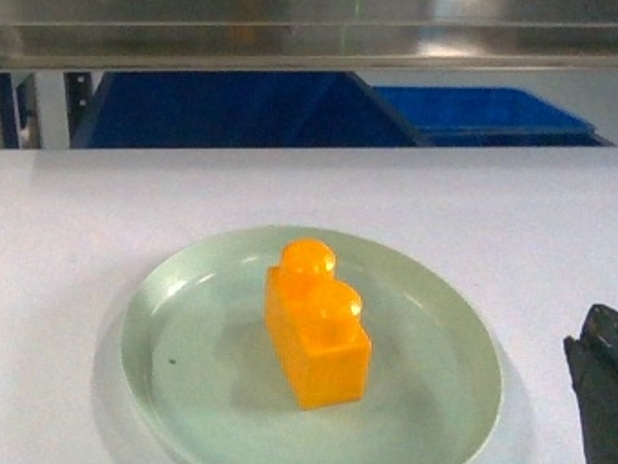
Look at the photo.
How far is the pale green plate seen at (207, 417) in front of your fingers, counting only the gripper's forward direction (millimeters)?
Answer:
~162 millimeters
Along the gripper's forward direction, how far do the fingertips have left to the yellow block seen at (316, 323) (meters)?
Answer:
~0.175 meters
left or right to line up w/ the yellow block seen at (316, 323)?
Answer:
right
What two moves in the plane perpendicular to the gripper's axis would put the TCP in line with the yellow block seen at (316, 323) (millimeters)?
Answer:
right: 40 millimeters / down: 149 millimeters
